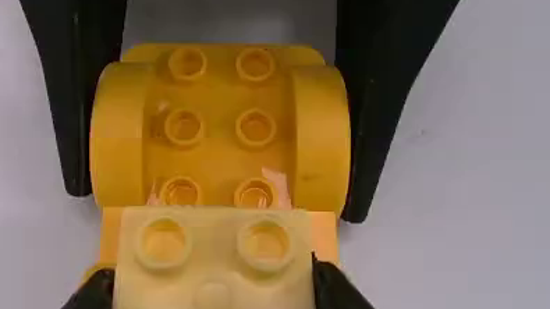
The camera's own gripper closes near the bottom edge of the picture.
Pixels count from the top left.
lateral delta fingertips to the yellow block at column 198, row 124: Left by 0.4 cm.
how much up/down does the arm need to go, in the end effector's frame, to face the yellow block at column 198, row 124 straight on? Up by 1.3 cm.
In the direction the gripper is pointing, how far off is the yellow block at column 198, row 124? 3.8 cm.
